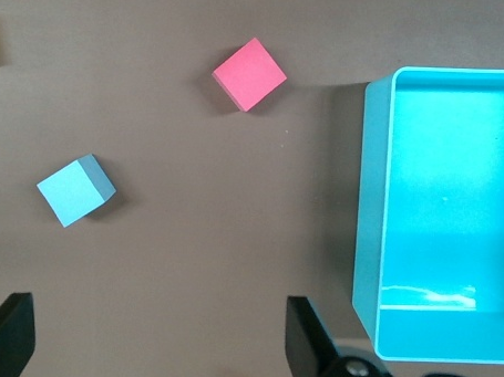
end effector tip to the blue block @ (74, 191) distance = 356 mm
